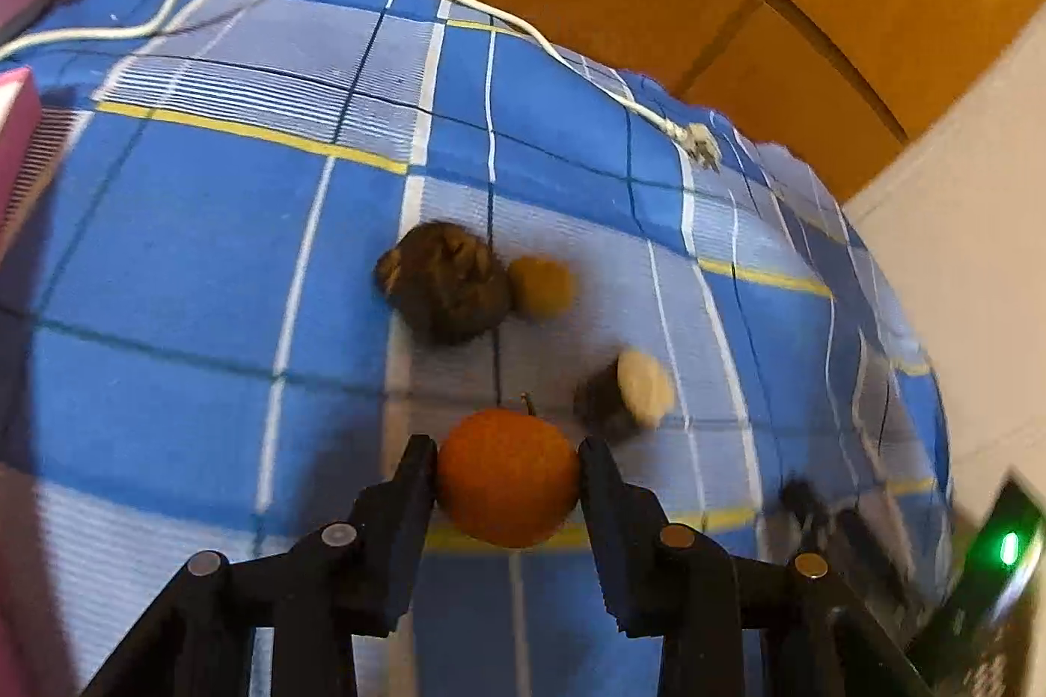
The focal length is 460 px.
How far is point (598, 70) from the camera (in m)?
0.350
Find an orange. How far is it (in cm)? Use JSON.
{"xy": [506, 467], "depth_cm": 9.5}
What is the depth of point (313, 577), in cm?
6.0
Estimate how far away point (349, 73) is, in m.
0.216
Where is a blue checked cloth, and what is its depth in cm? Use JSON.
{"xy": [199, 370], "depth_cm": 12.1}
